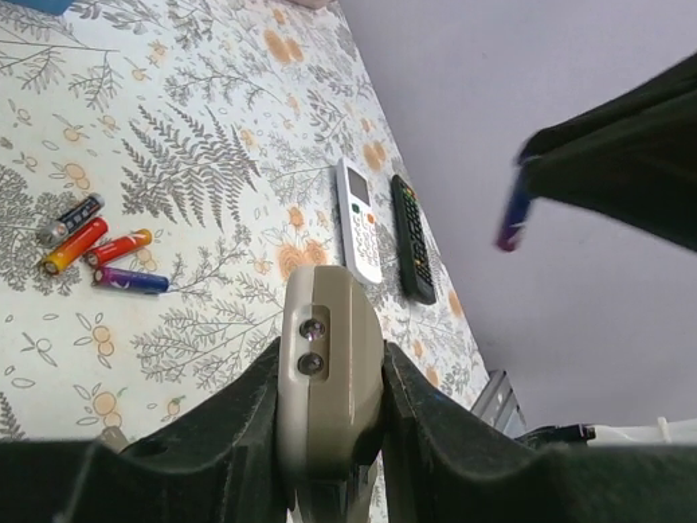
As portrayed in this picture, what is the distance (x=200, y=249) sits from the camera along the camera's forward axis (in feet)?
1.18

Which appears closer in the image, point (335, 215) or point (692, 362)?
point (335, 215)

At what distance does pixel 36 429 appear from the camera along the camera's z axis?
0.755 ft

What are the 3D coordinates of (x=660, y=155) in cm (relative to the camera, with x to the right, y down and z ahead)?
(10.4, -3.5, 17.7)

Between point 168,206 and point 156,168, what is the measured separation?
27mm

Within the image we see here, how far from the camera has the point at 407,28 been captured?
0.81 metres

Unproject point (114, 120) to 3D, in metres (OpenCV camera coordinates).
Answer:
(-0.149, -0.090, 0.338)

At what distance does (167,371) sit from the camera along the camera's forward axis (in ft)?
0.99

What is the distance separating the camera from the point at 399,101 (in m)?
0.82

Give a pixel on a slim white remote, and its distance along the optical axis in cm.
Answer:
[356, 222], 53.2 cm

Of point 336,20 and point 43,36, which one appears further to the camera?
point 336,20

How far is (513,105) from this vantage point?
752 millimetres

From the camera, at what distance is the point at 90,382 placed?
0.26 metres

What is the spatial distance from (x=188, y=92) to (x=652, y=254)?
0.61 metres

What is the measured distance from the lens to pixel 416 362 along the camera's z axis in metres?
0.58

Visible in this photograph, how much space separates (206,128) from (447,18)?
0.51 meters

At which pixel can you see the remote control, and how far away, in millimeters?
(327, 363), 101 millimeters

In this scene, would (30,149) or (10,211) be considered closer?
(10,211)

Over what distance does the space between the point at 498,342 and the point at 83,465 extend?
2.691 ft

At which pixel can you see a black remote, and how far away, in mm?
(411,235), 653 mm
